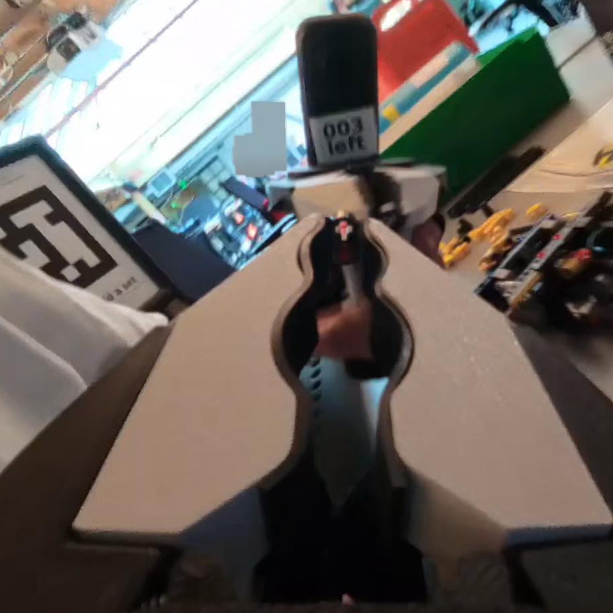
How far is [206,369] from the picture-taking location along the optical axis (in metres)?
0.089

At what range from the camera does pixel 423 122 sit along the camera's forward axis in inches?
24.46

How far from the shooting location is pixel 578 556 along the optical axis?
0.198 ft

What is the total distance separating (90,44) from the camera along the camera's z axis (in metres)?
4.487

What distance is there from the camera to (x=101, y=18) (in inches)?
192.37

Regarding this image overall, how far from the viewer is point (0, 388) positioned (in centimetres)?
36.4

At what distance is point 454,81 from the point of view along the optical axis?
79.7cm

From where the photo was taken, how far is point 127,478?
0.073 metres
